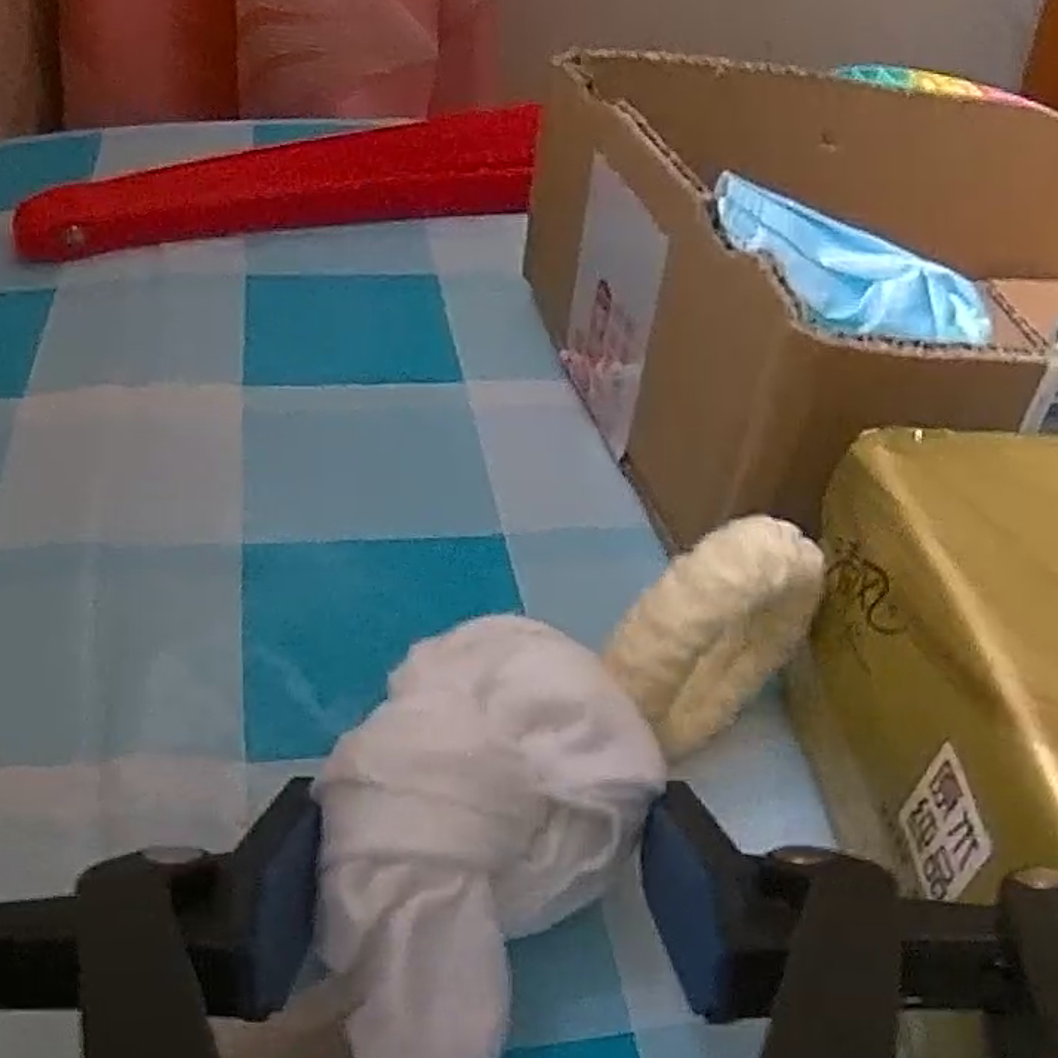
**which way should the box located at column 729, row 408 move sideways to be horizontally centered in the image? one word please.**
left

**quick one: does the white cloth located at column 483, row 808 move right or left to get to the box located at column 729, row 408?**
right

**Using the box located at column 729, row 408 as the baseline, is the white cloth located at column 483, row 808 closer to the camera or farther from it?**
closer

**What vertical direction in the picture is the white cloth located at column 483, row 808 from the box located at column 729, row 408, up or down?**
down

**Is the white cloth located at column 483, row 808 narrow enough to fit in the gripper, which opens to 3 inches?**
yes

